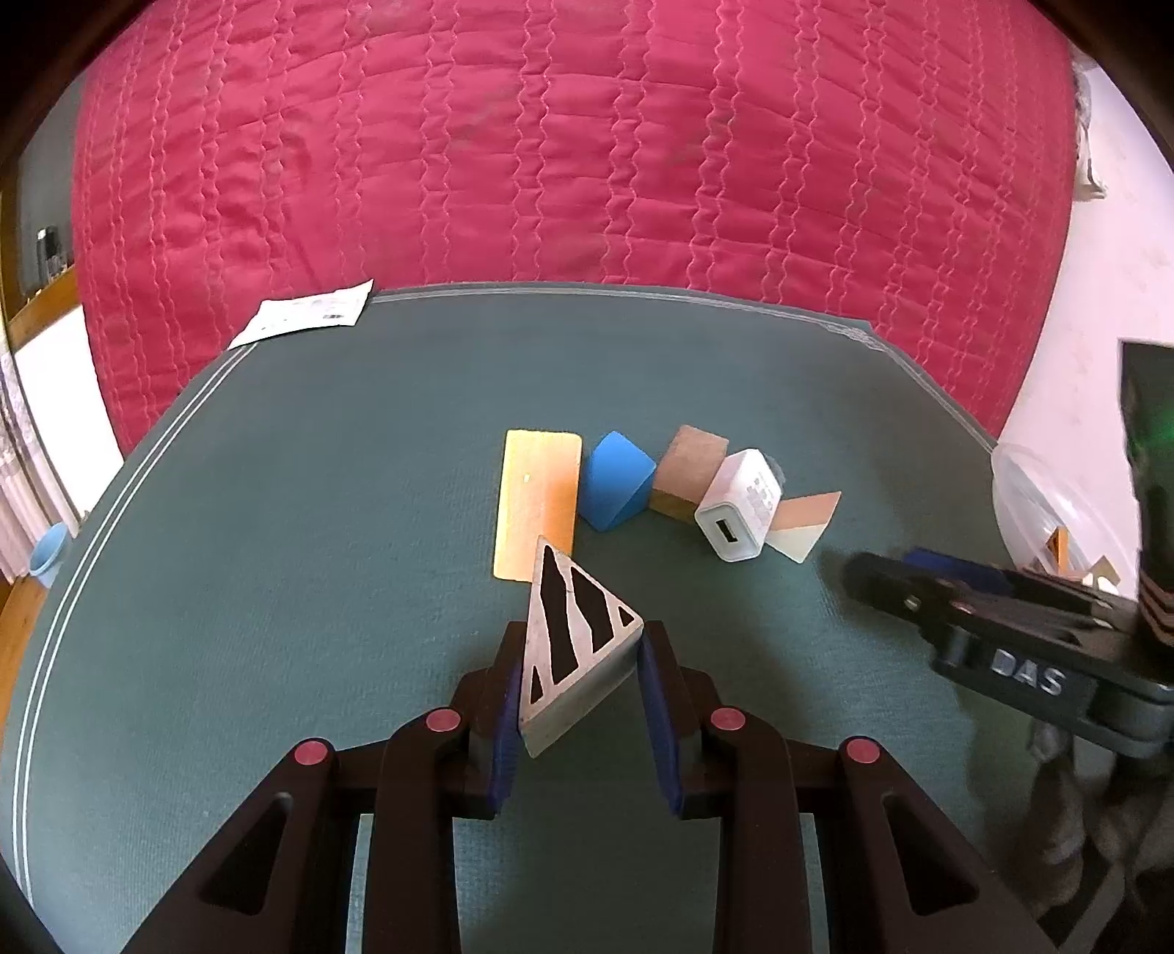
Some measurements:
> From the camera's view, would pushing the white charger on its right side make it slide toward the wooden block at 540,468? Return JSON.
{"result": "yes"}
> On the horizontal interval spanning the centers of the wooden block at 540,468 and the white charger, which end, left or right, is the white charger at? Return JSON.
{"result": "right"}
